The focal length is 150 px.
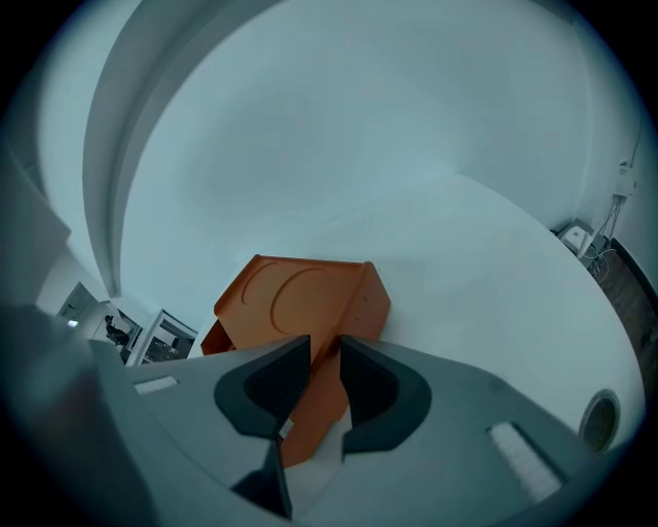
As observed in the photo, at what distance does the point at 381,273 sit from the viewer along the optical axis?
23.5 centimetres

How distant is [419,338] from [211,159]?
0.568m

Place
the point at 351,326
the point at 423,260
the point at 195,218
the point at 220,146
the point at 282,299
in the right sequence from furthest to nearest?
the point at 195,218, the point at 220,146, the point at 423,260, the point at 282,299, the point at 351,326

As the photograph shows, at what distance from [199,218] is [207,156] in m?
0.221

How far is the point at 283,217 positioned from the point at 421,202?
0.363 metres

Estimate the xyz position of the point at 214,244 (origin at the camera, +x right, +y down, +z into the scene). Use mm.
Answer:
(-441, -66, 512)

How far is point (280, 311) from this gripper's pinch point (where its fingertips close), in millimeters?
58

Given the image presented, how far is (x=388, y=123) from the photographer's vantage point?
25.7 centimetres

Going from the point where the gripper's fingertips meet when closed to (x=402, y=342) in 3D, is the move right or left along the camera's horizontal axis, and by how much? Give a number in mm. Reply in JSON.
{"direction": "right", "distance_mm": 90}

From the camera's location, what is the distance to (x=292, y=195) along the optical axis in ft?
1.277

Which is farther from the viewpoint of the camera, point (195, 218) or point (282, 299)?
point (195, 218)

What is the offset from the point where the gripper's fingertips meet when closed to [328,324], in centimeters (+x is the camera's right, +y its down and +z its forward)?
(0.6, -0.2, 1.3)

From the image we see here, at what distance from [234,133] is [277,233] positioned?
0.992 feet

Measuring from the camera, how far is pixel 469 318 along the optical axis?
13.3 centimetres

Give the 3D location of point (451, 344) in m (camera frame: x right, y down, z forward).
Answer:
(0.129, 0.088, 0.129)

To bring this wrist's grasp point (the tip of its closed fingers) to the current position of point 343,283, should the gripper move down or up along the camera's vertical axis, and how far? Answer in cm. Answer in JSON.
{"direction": "up", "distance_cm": 3.4}

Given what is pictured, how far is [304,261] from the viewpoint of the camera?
0.171 metres

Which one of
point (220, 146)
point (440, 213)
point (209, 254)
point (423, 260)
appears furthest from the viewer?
point (209, 254)

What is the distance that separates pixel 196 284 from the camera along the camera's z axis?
71.0cm

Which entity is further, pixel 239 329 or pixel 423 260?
pixel 423 260

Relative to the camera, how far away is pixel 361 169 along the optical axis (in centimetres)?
33.7

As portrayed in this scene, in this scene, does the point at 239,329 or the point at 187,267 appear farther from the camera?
the point at 187,267

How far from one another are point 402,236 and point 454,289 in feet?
0.430

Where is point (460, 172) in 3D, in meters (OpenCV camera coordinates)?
(0.343, -0.236, 0.306)

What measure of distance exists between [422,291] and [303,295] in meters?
0.150

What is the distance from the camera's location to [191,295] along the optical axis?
0.801m

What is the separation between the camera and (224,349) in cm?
22.8
